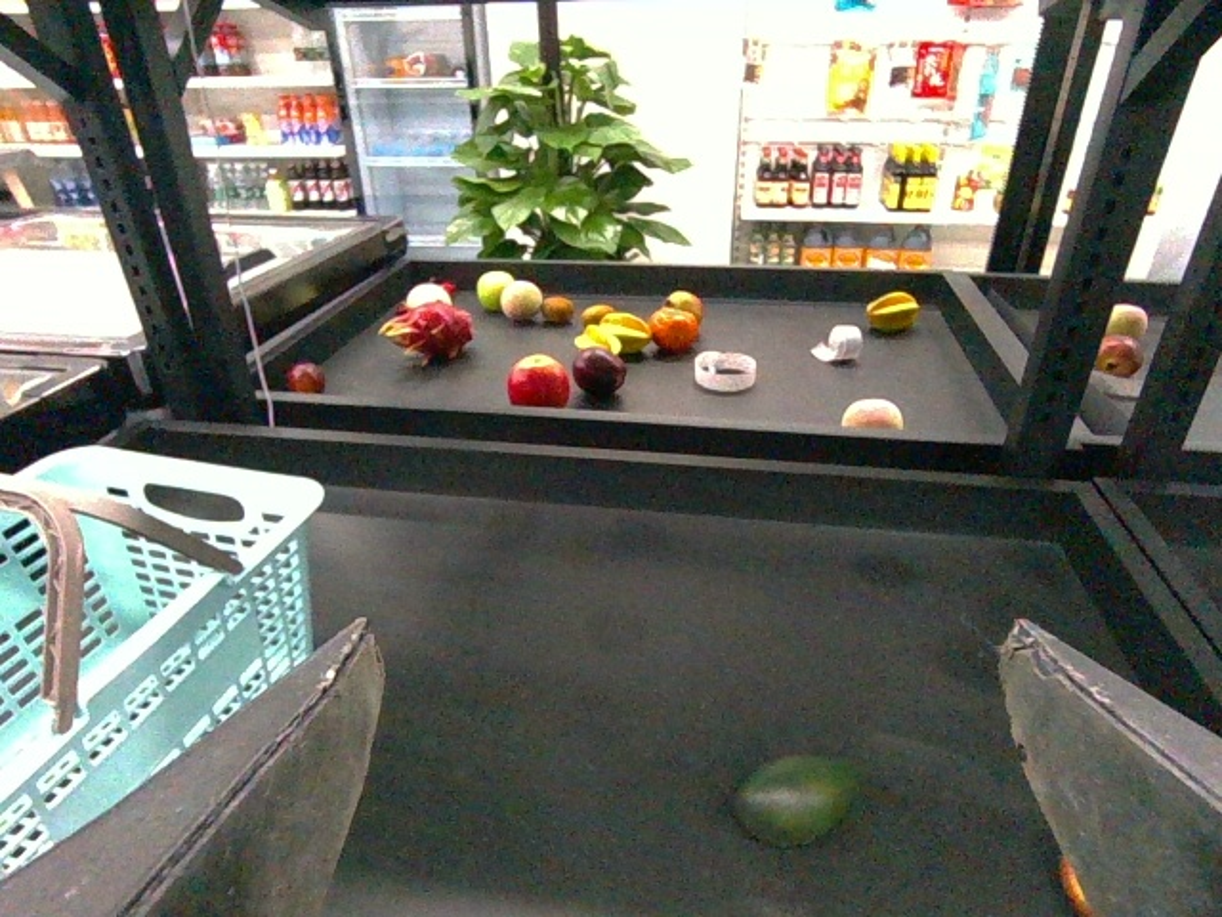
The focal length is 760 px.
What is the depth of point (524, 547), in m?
0.852
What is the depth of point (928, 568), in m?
0.811
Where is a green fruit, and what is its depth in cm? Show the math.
Position in the image: (797, 799)
Endpoints: (741, 826), (855, 769)
Span in the image = √((855 − 741)² + (826 − 769)²) = 127 px
Actual span ≈ 9.5 cm
Depth = focal length × actual span / span in the image = 760 × 9.5 / 127 = 56.9 cm
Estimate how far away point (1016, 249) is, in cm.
168.0
